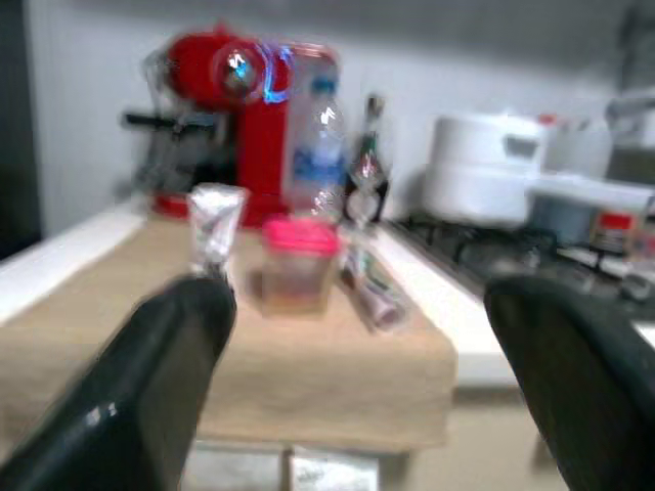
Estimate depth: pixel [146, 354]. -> roughly 6.2 cm
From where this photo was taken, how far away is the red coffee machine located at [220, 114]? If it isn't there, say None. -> roughly 58.1 cm
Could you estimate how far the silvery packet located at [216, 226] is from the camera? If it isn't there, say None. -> roughly 29.9 cm
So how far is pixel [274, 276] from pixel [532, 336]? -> roughly 25.9 cm
